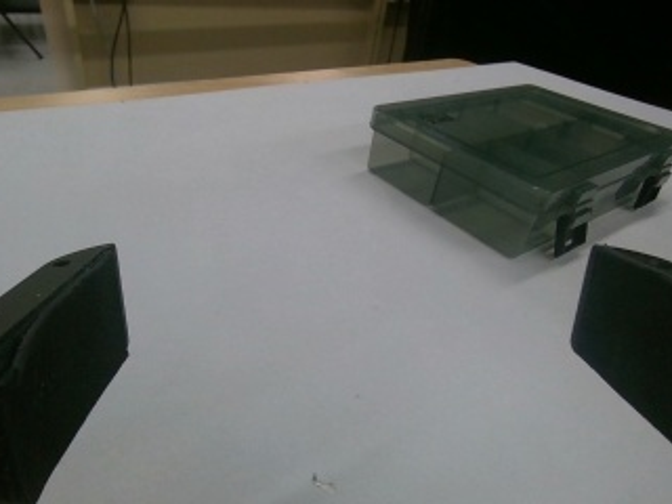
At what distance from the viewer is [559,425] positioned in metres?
0.180

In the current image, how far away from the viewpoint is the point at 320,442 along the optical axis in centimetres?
15.8

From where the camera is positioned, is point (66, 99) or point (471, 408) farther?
point (66, 99)

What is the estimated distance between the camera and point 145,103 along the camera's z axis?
1.289 ft

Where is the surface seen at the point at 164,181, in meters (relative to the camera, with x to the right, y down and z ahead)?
(-0.111, -0.046, 0.288)

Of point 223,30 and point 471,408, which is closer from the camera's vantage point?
point 471,408

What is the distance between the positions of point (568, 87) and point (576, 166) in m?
0.432

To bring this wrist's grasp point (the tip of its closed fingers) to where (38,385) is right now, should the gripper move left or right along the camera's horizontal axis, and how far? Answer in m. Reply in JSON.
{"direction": "left", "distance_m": 0.042}

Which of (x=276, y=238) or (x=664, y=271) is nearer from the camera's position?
(x=664, y=271)

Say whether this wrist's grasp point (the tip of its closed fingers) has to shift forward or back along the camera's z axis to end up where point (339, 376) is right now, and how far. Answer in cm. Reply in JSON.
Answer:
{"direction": "forward", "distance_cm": 7.0}

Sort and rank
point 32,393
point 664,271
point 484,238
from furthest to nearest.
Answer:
point 484,238 → point 664,271 → point 32,393

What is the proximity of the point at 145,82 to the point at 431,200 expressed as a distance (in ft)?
4.904

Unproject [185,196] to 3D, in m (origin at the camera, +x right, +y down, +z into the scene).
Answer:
(-0.094, -0.035, 0.277)

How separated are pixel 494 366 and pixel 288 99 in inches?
13.35

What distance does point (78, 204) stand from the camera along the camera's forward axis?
0.251 meters

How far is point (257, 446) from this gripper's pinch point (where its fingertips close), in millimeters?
81

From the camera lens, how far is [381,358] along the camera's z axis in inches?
7.64

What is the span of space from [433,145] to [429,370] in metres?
0.149

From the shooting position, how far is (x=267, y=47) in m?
1.685

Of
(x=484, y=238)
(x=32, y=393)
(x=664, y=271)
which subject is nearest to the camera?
(x=32, y=393)

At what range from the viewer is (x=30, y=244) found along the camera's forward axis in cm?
21.7

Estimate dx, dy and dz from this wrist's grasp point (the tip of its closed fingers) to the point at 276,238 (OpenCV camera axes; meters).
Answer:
(-0.035, -0.010, 0.142)

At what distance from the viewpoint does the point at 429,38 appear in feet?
5.094

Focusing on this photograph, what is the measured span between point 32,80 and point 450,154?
9.035 ft

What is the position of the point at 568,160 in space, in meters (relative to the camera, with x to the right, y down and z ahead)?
(0.151, -0.060, 0.309)

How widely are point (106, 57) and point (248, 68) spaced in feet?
1.660

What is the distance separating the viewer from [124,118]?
35.9cm
